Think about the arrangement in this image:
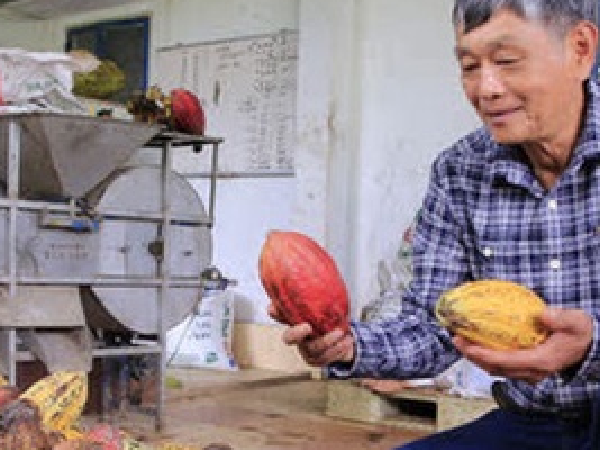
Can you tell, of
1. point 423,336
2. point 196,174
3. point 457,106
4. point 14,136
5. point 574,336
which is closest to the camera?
point 574,336

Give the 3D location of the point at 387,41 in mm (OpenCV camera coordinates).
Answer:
(632, -1325, 6818)

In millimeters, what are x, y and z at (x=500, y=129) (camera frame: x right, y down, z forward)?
(381, -181, 1791)

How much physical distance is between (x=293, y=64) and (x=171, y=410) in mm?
3113

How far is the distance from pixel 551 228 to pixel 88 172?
9.63 ft

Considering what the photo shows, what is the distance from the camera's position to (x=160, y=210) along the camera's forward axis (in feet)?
15.7

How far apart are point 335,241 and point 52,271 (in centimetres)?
274

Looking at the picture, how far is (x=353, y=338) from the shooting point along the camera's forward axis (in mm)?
1799

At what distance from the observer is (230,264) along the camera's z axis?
759 cm

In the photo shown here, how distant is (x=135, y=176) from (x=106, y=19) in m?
4.35

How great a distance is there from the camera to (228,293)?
24.0ft

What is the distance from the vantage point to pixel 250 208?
7.44 metres

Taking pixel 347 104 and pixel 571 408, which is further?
pixel 347 104

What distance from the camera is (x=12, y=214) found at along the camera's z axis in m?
4.09

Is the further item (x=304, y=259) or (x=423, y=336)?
(x=423, y=336)

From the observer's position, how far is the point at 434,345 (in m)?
1.94

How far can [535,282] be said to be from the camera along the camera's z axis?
194 centimetres

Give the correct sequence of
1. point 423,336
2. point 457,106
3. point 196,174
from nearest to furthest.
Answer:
point 423,336 < point 457,106 < point 196,174

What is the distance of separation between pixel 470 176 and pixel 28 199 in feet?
9.85

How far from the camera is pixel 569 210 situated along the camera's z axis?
1.89m

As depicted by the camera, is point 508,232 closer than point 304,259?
No

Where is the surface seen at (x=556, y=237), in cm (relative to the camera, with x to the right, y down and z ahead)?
(52, 3, 191)

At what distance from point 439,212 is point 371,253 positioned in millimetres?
4673
